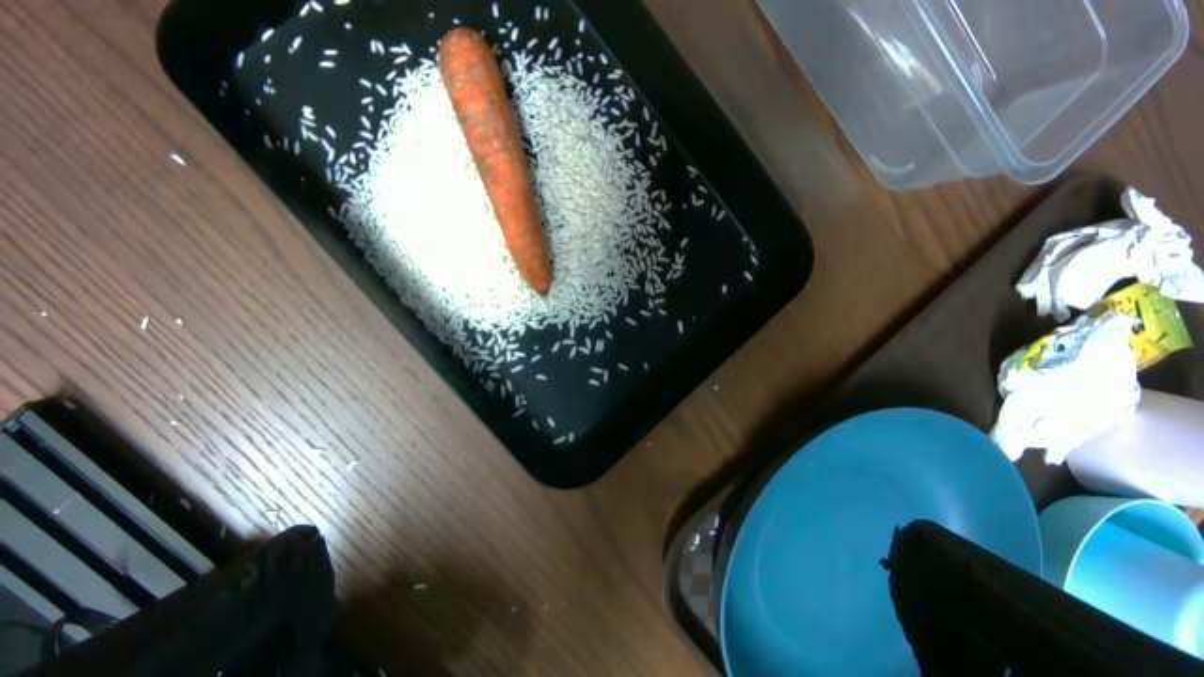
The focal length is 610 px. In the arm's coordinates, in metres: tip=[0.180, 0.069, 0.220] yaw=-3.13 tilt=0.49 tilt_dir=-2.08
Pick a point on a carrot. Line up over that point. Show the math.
Carrot: pixel (471, 68)
Spot straight below the gripper: (489, 391)
Gap right in the image: about -0.012 m
Gap up in the image: about 0.152 m
Image right, in the arm's axes = (cos(yaw), sin(yaw)) = (cos(-3.13), sin(-3.13)) = (-1.000, -0.012)
Image up, in the arm's axes = (-sin(yaw), cos(yaw)) = (0.012, -1.000)
Move = gap right * image right + gap up * image up = -0.012 * (-1.000, -0.012) + 0.152 * (0.012, -1.000) = (0.014, -0.152) m
Target = tip + move = (0.180, 0.069) + (0.014, -0.152) = (0.194, -0.083) m
Distance to move = sqrt(0.014^2 + (-0.152)^2) = 0.153 m
Lined up already (within 0.02 m)? 0.153 >= 0.02, so no
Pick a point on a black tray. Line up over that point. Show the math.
Black tray: pixel (755, 241)
Spot straight below the gripper: (489, 391)
Gap right in the image: about 0.145 m
Gap up in the image: about 0.082 m
Image right, in the arm's axes = (cos(yaw), sin(yaw)) = (cos(-3.13), sin(-3.13)) = (-1.000, -0.012)
Image up, in the arm's axes = (-sin(yaw), cos(yaw)) = (0.012, -1.000)
Move = gap right * image right + gap up * image up = 0.145 * (-1.000, -0.012) + 0.082 * (0.012, -1.000) = (-0.144, -0.084) m
Target = tip + move = (0.180, 0.069) + (-0.144, -0.084) = (0.036, -0.015) m
Distance to move = sqrt((-0.144)^2 + (-0.084)^2) = 0.167 m
Lined up already (within 0.02 m)? 0.167 >= 0.02, so no
